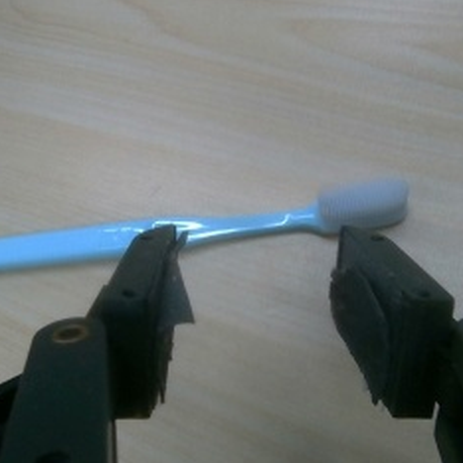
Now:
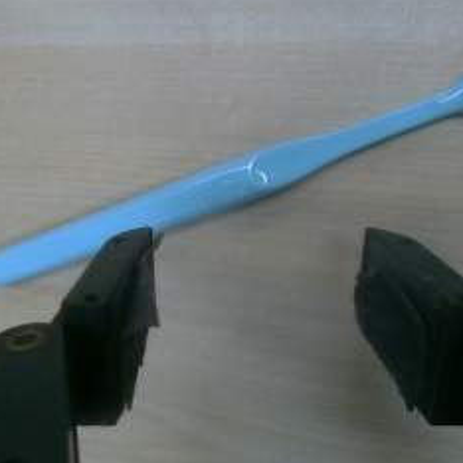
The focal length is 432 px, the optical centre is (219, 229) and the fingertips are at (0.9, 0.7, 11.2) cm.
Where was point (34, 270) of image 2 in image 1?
out of view
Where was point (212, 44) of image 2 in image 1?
[154, 144]
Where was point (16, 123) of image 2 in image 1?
[0, 159]
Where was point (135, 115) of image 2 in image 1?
[84, 175]
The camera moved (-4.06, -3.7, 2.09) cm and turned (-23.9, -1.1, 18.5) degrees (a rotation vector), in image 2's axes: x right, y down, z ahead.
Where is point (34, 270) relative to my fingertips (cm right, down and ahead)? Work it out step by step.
In image 1: out of view, so can't triangulate
Estimated depth: about 15.5 cm
Right of the camera = (x - centre x) * depth / focal length = (34 - 219) * 15.5 / 432 = -6.6 cm
Down from the camera = (y - centre y) * depth / focal length = (270 - 229) * 15.5 / 432 = 1.5 cm
From the fingertips = (right, down, depth) - fingertips = (-6.6, 1.5, 15.5) - (0.9, 0.7, 11.2) = (-7.5, 0.8, 4.3) cm
Is that point where the fingertips would close? no
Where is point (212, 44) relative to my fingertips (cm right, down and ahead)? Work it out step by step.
In image 1: (154, 144)
Lens distortion: small
Corrected for the turn = (154, 144) rotated by (23.9, 1.1, -18.5) degrees = (91, -38)
Disparity in x = 91 - 212 = -121 px
Pixels from centre = 91 - 219 = -128 px
Depth = (focal length * move right - pixels from centre * move ahead) / disparity = (432 * (-4.06) - (-128) * 2.09) / (-121) = (-1753.92 - (-267.52)) / (-121) = -1486.4 / (-121) = 12.3 cm
Right of the camera = (x - centre x) * depth / focal length = (212 - 219) * 12.3 / 432 = -0.2 cm
Down from the camera = (y - centre y) * depth / focal length = (44 - 229) * 12.3 / 432 = -5.3 cm
From the fingertips = (right, down, depth) - fingertips = (-0.2, -5.3, 12.3) - (0.9, 0.7, 11.2) = (-1.1, -6.0, 1.1) cm
Is that point where the fingertips would close? no
